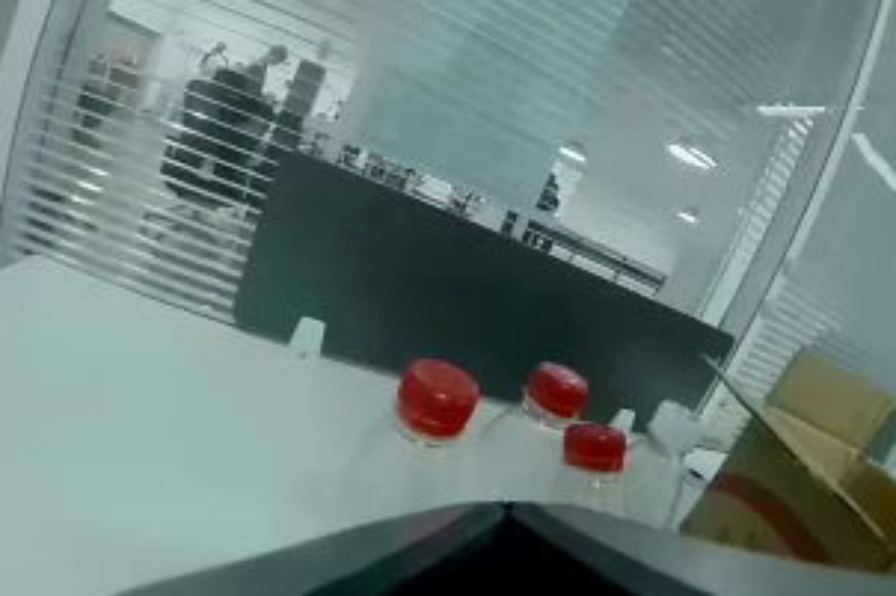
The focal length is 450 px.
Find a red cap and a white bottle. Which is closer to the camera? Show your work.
Red cap: at (437, 404), depth ≈ 16.9 cm
White bottle: at (594, 446), depth ≈ 22.2 cm
Comparison: 16.9 < 22.2
Closer: red cap
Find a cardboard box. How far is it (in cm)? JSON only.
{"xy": [799, 490], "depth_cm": 35.4}
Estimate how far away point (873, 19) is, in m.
0.720
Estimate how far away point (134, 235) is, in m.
0.516
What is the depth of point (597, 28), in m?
0.632
